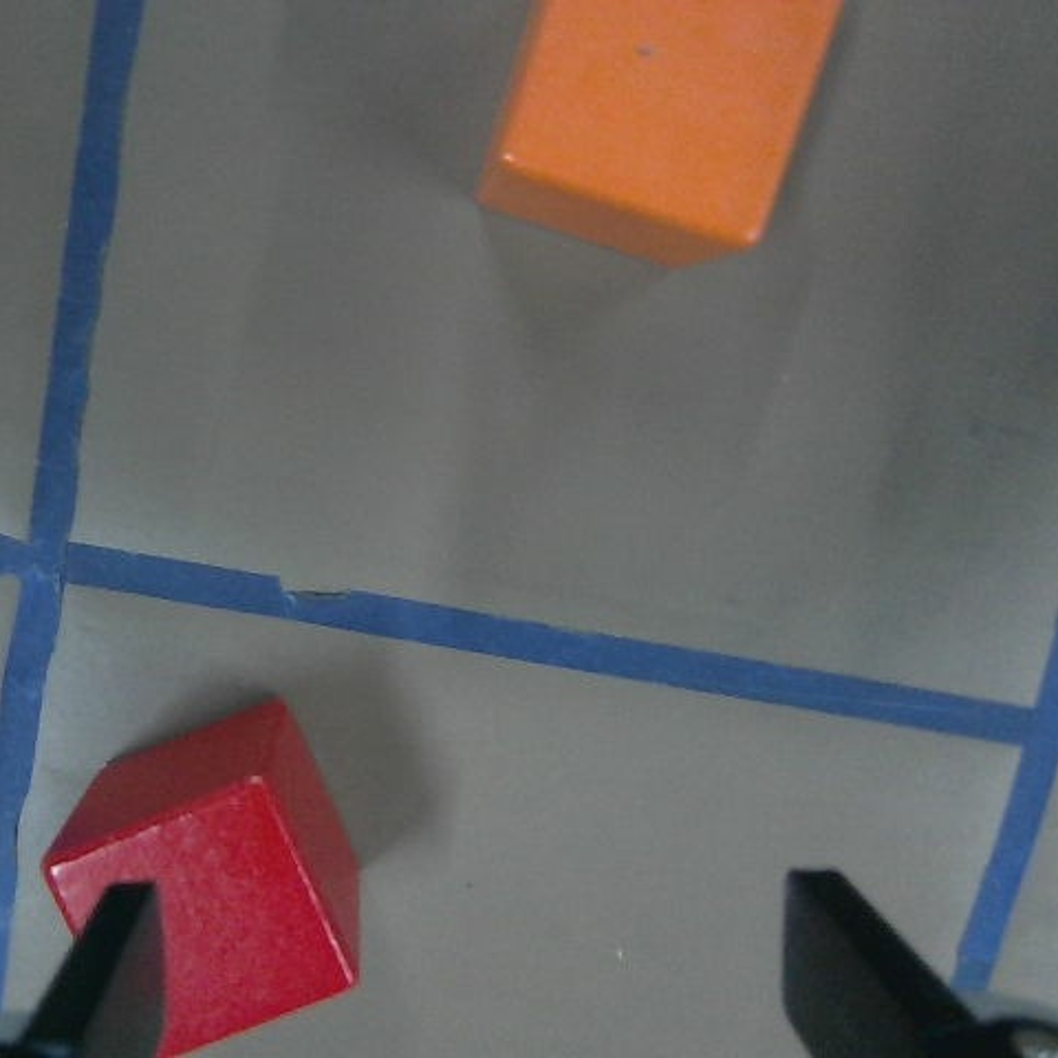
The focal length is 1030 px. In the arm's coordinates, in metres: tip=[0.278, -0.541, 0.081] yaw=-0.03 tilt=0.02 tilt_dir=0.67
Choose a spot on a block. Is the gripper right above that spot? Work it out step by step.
Block: at (653, 111)
Spot straight below the gripper: (434, 733)
Offset right in the image ≈ 0.037 m
Offset up in the image ≈ 0.128 m
Image right, in the arm's axes = (cos(yaw), sin(yaw)) = (cos(-0.03), sin(-0.03)) = (1.000, -0.030)
Image up, in the arm's axes = (-sin(yaw), cos(yaw)) = (0.030, 1.000)
Move = offset right · image right + offset up · image up = 0.037 · (1.000, -0.030) + 0.128 · (0.030, 1.000) = (0.041, 0.127) m
New position = tip + move = (0.278, -0.541) + (0.041, 0.127) = (0.319, -0.414) m
Length of the move = √(0.041² + 0.127²) = 0.133 m
Lined up (within 0.02 m)? 0.133 ≥ 0.02, so no
